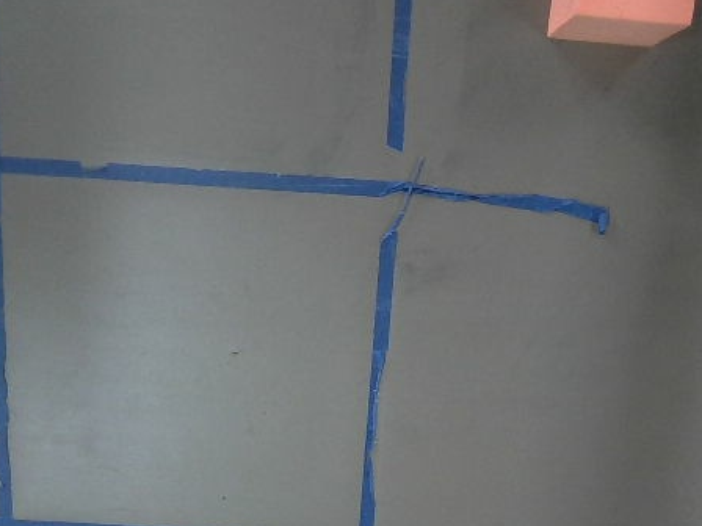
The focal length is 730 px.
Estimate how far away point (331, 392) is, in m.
0.480
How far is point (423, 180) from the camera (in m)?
0.450
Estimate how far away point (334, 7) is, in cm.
42.6
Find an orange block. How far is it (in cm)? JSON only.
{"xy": [635, 13], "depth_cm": 37.2}
